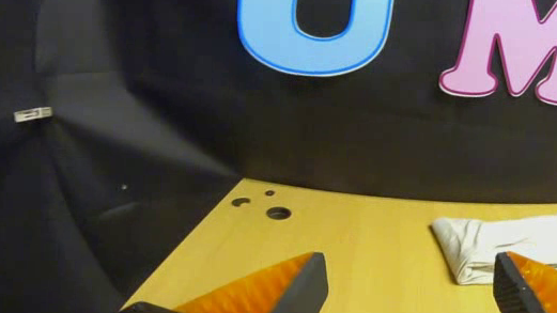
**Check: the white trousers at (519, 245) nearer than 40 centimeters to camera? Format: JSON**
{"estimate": false}

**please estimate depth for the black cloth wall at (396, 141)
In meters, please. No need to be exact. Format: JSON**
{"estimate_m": 0.68}

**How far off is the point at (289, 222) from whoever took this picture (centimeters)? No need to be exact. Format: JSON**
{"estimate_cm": 75}

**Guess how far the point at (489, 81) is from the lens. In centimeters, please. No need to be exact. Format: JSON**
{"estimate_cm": 54}

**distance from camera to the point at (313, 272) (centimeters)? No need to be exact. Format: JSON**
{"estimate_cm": 14}

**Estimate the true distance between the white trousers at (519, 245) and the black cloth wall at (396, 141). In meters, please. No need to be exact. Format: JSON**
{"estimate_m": 0.36}

